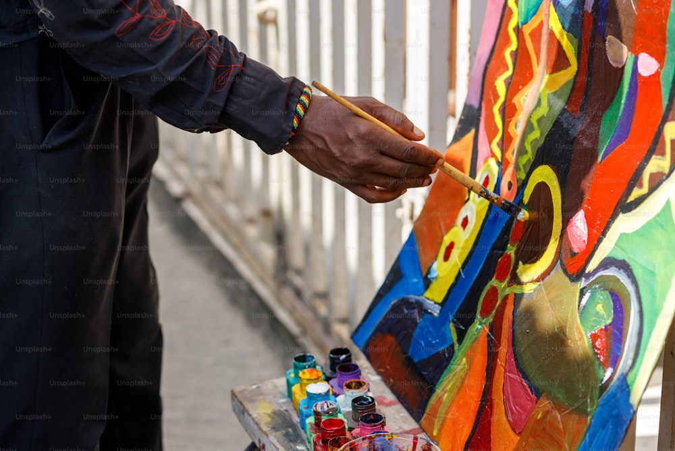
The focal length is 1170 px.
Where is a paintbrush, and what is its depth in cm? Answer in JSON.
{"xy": [443, 168], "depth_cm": 119.3}
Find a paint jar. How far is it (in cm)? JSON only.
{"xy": [312, 399], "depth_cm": 124.5}
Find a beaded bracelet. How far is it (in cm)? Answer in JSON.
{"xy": [300, 109], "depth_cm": 120.7}
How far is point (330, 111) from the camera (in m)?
1.207
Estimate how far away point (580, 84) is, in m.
1.145
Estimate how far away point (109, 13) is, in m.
1.169
